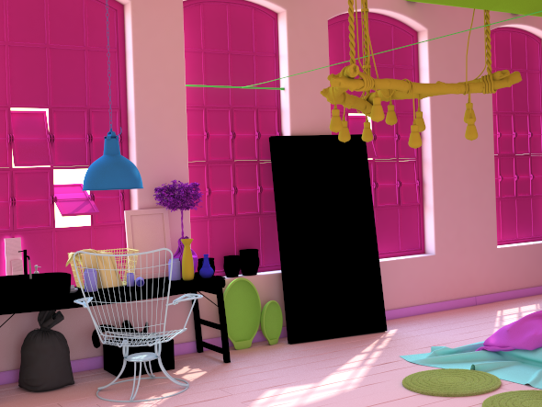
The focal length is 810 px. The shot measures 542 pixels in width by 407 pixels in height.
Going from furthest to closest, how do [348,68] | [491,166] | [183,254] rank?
[491,166] > [183,254] > [348,68]

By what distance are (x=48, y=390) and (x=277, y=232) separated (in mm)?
2817

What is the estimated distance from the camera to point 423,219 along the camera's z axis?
33.5 ft

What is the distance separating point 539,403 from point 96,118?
488cm

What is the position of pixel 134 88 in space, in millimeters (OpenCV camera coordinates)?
(-1330, -1129, 8103)

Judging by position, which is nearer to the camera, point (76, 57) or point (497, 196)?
point (76, 57)

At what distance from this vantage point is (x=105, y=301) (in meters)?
7.29

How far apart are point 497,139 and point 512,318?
269 cm

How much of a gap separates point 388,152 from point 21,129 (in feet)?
14.2

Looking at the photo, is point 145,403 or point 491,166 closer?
point 145,403

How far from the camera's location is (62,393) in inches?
279

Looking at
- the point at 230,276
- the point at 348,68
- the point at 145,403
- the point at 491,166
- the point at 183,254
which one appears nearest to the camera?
the point at 348,68

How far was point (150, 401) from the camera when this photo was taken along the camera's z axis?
22.0 ft

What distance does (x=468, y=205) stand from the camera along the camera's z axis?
10338mm

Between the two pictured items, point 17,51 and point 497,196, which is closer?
point 17,51

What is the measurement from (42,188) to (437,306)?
194 inches

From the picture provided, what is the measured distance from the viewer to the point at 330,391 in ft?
21.9

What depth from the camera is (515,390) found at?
6396 millimetres

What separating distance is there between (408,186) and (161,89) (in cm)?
350

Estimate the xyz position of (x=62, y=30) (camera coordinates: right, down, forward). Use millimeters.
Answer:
(-1987, -1661, 7965)

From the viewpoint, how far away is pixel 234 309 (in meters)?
8.64

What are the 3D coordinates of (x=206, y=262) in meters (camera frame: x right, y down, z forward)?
(-0.61, 0.56, 7.87)

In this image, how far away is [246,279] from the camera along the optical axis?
334 inches
